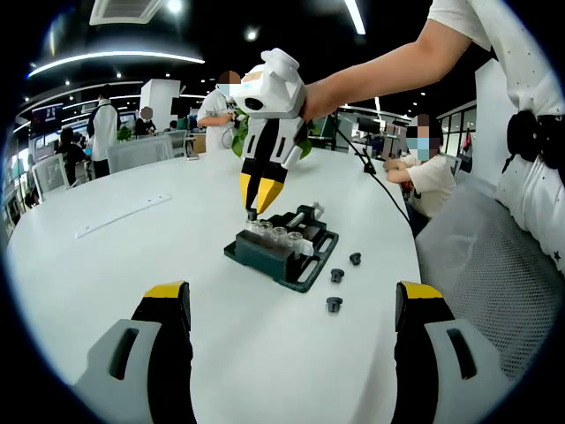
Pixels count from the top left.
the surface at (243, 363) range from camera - 12.0 centimetres
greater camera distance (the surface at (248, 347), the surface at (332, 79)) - The surface at (332, 79)
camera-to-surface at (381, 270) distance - 25.3 centimetres
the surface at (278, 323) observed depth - 16.8 centimetres
